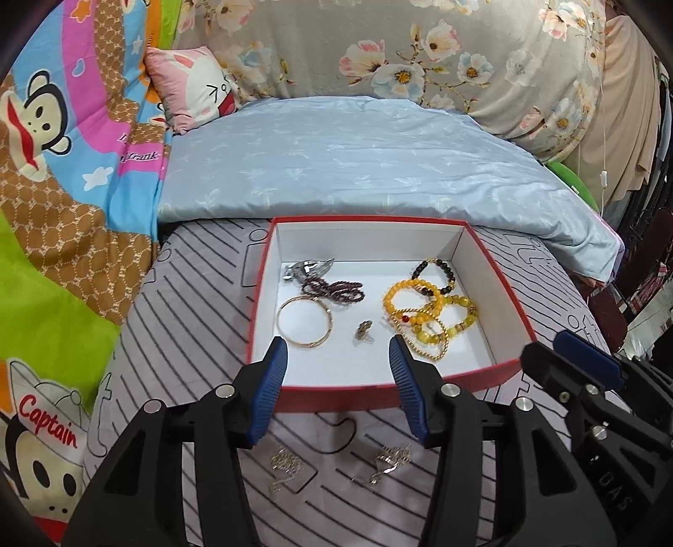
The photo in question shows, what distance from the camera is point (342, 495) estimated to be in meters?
0.142

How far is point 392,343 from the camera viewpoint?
0.376ft

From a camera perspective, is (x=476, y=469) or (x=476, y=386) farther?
(x=476, y=386)

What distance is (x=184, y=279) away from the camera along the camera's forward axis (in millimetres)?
279

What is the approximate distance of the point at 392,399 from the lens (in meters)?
0.171

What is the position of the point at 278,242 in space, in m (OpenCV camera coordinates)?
(-0.065, -0.034, 0.282)

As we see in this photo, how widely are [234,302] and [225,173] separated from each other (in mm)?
260

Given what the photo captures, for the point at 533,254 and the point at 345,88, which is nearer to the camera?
the point at 533,254

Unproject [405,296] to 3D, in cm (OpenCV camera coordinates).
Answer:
(7.7, 2.5, 28.2)

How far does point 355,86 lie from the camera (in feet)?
2.811

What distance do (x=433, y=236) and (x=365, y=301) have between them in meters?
0.117

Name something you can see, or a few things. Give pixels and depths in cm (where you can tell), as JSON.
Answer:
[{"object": "loose chains", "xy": [286, 463]}, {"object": "red box", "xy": [379, 394], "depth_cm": 15.6}, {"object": "striped bedspread", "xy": [202, 295], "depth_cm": 26.5}]

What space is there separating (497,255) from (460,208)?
0.094m

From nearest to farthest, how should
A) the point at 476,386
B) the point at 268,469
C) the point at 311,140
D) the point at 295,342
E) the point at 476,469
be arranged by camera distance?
the point at 476,469 → the point at 268,469 → the point at 476,386 → the point at 295,342 → the point at 311,140

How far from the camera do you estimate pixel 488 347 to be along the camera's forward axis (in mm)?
234

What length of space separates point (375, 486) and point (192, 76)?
1011 mm

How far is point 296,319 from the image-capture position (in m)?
0.253

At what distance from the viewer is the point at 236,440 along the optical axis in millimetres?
61
